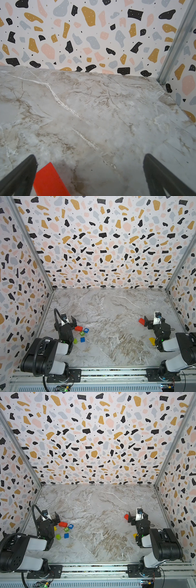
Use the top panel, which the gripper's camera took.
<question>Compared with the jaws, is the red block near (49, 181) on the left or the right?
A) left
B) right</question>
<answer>A</answer>
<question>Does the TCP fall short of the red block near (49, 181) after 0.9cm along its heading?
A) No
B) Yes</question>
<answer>B</answer>
